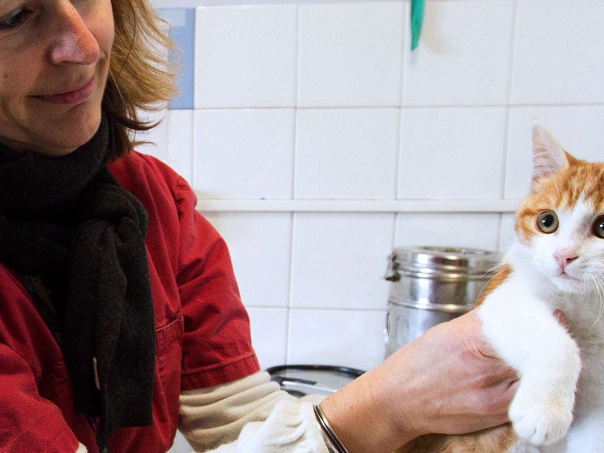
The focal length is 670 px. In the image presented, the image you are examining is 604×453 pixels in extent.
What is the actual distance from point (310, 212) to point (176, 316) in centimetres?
68

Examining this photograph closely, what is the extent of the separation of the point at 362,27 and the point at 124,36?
27.6 inches

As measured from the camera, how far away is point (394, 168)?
1464 mm

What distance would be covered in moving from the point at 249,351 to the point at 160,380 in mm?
138

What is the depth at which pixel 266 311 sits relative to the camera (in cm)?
150

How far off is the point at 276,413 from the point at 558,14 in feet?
3.80

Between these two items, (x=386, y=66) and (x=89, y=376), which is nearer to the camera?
(x=89, y=376)

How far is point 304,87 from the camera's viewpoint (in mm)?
1436

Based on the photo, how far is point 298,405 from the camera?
0.61 metres

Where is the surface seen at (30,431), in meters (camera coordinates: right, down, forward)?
(-0.23, 0.18, 0.54)

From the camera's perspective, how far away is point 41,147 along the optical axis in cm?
67

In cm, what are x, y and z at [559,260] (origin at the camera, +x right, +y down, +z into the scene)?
(22, 3, 61)

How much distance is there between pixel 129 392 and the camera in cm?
68

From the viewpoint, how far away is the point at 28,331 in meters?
0.65

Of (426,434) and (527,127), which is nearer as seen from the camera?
(426,434)

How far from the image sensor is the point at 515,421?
1.73 ft

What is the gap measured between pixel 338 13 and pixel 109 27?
0.83 m

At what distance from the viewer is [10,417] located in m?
0.53

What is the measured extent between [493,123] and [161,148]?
71 cm

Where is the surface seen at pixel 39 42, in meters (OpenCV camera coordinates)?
(-0.25, -0.17, 0.60)

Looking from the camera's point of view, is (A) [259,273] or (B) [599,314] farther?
(A) [259,273]
